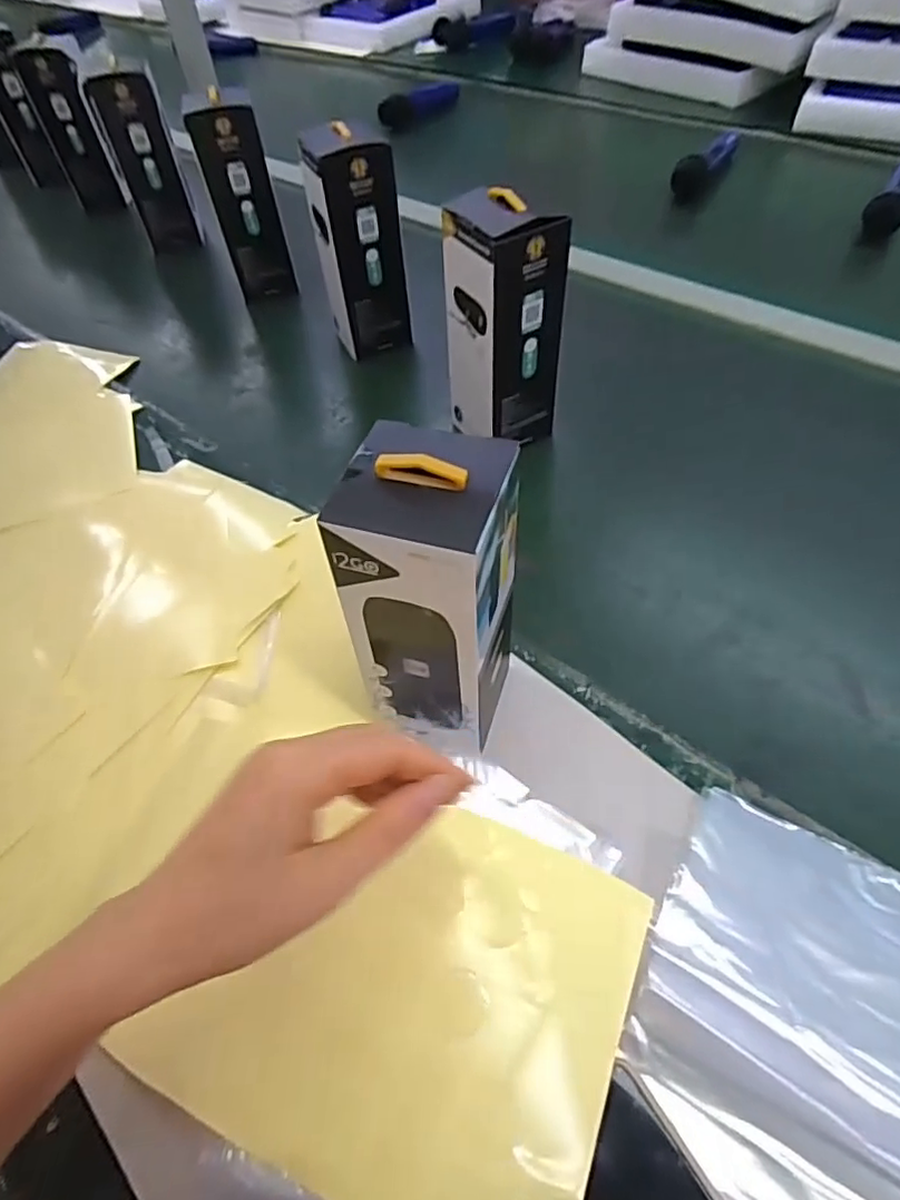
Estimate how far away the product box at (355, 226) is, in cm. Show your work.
Edges: (339, 121), (371, 355)
Physical size ≈ 25.2 cm
Apparent size = √((371 − 339)² + (355 − 121)²) = 236 px
Focal length ≈ 640 px
Distance from the camera = focal length × physical size / apparent size = 640 × 25.2 / 236 = 68.3 cm
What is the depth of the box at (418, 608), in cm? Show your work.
Edges: (453, 432), (435, 748)
Physical size ≈ 17.8 cm
Apparent size = √((453 − 435)² + (748 − 432)²) = 317 px
Distance from the camera = focal length × physical size / apparent size = 640 × 17.8 / 317 = 35.9 cm
